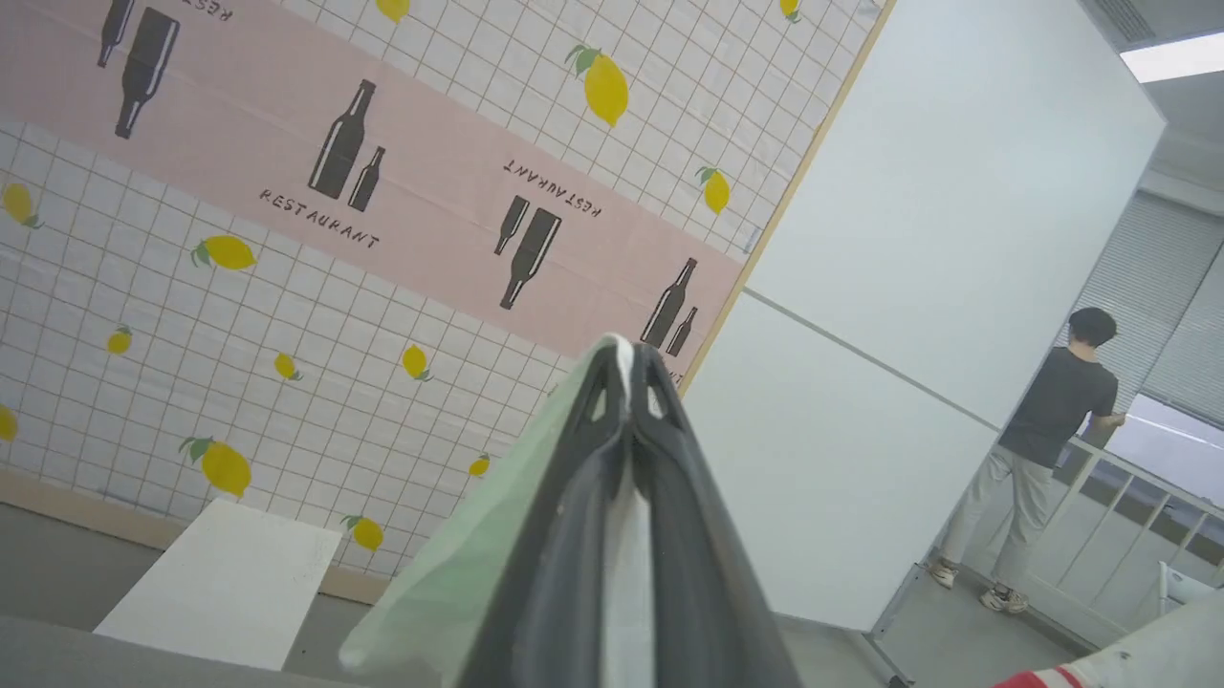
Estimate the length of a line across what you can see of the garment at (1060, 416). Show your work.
Physical span ≈ 58.2 cm
Opposite edges: (1035, 462), (1092, 362)
Apparent span = sqrt((1092 - 1035)^2 + (462 - 362)^2) = 115 px
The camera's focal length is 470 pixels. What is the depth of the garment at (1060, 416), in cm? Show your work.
Depth = focal length * physical span / apparent span = 470 * 58.2 / 115 = 237.9 cm
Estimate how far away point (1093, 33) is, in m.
1.160
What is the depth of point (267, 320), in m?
0.725
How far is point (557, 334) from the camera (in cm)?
84.1
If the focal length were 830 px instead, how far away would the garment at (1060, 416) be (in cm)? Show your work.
Depth = focal length * physical span / apparent span = 830 * 58.2 / 115 = 420.1 cm
